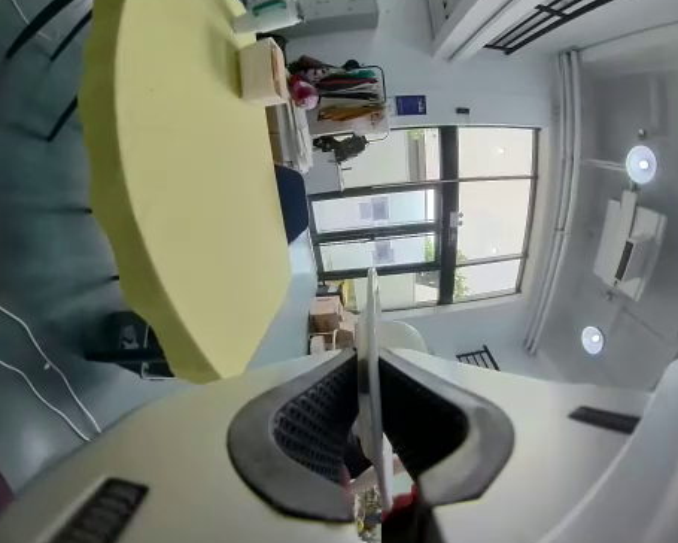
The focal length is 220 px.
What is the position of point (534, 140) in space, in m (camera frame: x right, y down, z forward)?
(3.616, -2.338, 2.847)

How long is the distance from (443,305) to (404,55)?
4.704 meters

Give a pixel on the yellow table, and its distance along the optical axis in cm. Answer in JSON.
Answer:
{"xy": [172, 157], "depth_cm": 37.6}

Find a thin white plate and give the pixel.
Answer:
[368,373]

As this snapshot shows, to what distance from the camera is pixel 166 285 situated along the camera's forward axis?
384 mm

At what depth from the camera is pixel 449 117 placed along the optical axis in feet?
8.781

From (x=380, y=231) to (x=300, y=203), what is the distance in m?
3.109

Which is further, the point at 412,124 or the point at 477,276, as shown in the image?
the point at 477,276

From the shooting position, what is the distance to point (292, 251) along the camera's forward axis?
127.97 inches

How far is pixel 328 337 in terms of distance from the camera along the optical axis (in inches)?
144.35

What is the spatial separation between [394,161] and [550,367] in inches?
222.37

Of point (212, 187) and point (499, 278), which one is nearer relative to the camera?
point (212, 187)

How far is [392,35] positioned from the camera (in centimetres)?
215.2

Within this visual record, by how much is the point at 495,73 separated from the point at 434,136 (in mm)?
1487

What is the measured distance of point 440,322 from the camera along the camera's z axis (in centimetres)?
447.7

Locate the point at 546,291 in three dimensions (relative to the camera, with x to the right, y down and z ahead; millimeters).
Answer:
(4302, 566, 3655)

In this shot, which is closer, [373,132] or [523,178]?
[373,132]

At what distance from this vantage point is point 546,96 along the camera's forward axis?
219.3 cm

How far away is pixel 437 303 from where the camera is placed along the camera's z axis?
4.622 metres
